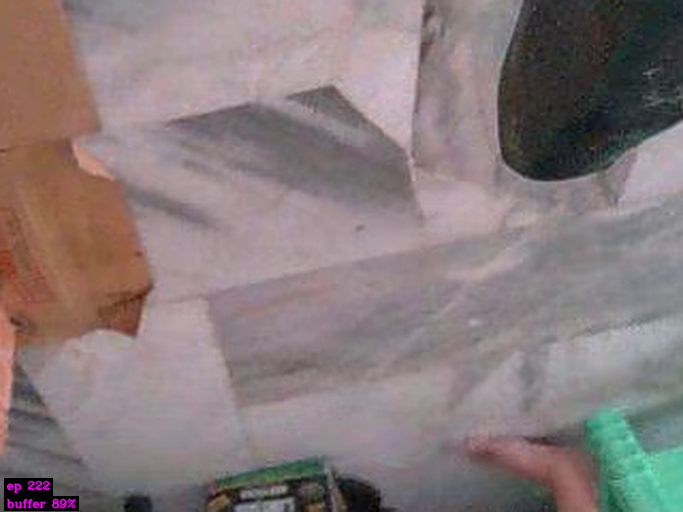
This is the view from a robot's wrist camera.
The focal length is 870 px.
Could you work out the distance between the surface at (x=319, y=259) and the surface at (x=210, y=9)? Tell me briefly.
Just about 41.5 centimetres.
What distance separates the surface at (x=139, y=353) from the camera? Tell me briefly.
The surface at (x=139, y=353) sits about 125.2 centimetres away.
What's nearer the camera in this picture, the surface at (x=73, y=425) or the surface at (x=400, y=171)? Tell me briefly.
The surface at (x=400, y=171) sits closer.
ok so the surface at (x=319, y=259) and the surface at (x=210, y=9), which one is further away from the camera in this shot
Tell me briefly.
The surface at (x=319, y=259) sits farther back.
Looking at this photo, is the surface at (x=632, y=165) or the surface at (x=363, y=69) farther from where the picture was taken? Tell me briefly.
Probably the surface at (x=632, y=165).
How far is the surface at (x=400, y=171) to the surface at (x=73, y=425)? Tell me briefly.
Around 67.5 centimetres.
